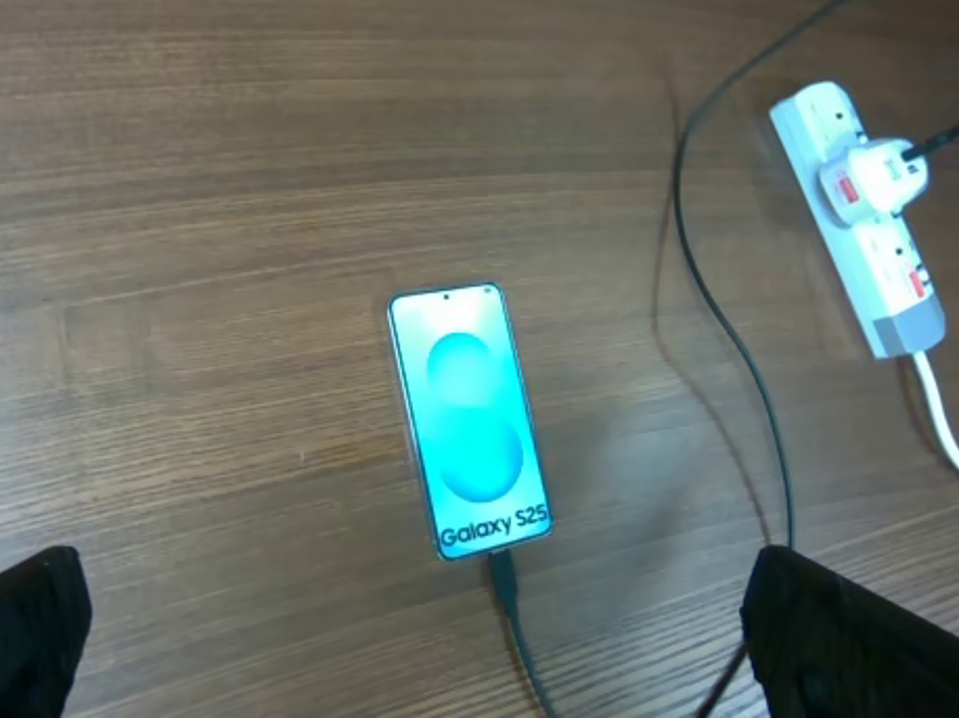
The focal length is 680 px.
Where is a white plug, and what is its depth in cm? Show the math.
Location: (874, 181)
Opposite edges: (826, 193), (926, 164)
Size in pixels = √((926 - 826)² + (193 - 164)²) = 104 px
True size ≈ 6.8 cm
Distance from the camera = focal length × true size / size in pixels = 680 × 6.8 / 104 = 44.5 cm
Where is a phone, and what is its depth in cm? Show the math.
Location: (470, 413)
Opposite edges: (443, 290), (496, 548)
Size in pixels = √((496 - 443)² + (548 - 290)²) = 263 px
True size ≈ 14.5 cm
Distance from the camera = focal length × true size / size in pixels = 680 × 14.5 / 263 = 37.5 cm
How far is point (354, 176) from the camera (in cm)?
39.3
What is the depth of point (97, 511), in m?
0.319
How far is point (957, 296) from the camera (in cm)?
53.7
